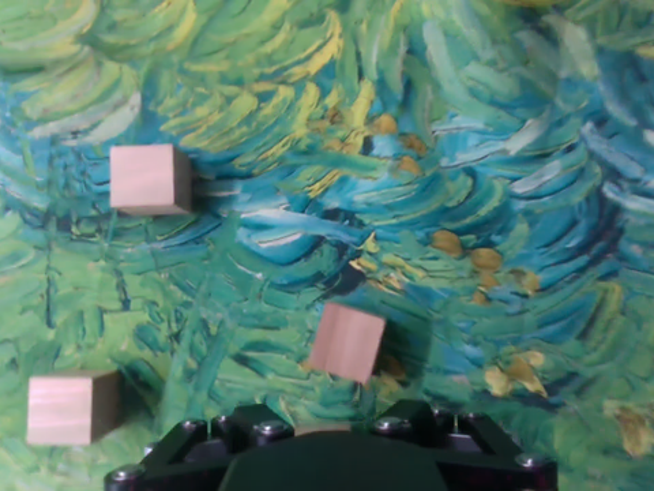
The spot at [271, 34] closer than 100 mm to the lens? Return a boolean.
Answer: False
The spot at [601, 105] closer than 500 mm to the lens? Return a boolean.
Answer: True
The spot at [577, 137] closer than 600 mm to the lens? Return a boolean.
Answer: True
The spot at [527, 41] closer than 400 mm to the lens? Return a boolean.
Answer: True
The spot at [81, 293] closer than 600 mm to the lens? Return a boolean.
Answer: True
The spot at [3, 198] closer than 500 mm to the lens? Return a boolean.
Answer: True
